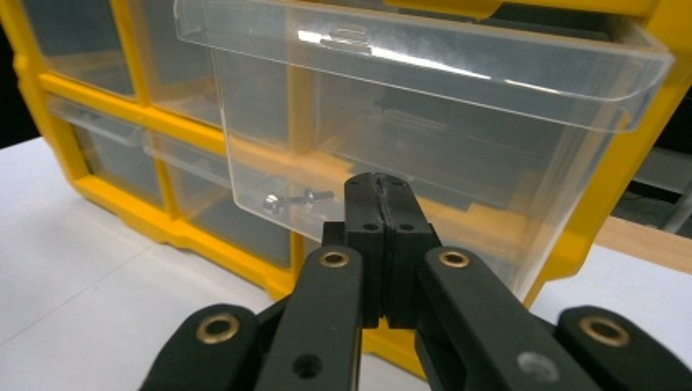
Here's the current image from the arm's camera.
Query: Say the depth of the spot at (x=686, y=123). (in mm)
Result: 1123 millimetres
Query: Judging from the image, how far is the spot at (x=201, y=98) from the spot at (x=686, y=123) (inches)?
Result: 58.9 inches
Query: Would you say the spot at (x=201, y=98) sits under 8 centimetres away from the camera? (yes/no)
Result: No
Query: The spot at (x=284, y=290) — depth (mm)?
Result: 235 millimetres
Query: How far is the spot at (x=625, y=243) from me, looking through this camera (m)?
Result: 0.350 metres
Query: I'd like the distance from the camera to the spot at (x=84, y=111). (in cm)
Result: 26.0 centimetres
